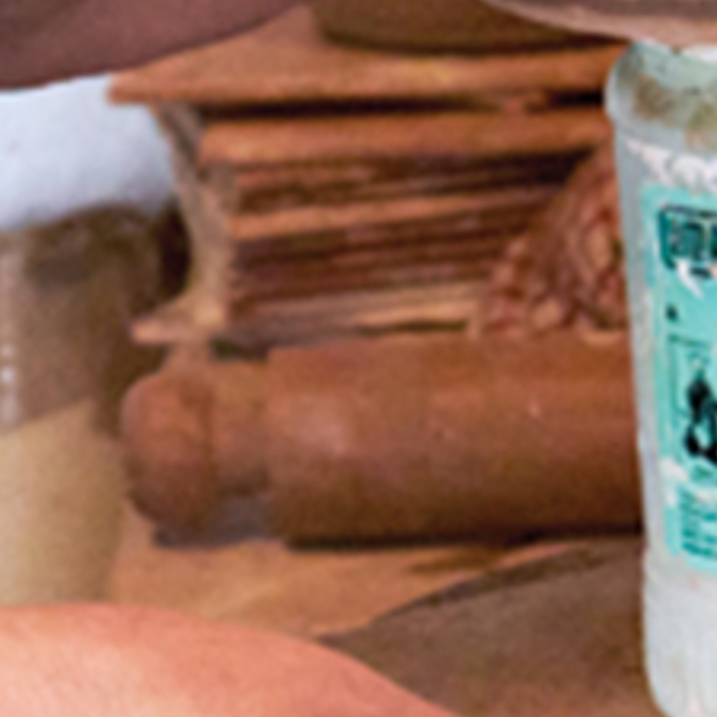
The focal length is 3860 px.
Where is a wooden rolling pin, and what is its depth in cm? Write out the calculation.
Position in the image: (396, 438)
Opposite edges: (129, 444), (632, 431)
Size in pixels = √((632 − 129)² + (444 − 431)²) = 503 px
True size ≈ 14.6 cm
Depth = focal length × true size / size in pixels = 3860 × 14.6 / 503 = 112.0 cm
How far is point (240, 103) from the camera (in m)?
1.200
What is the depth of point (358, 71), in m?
1.190
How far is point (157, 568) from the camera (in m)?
1.142
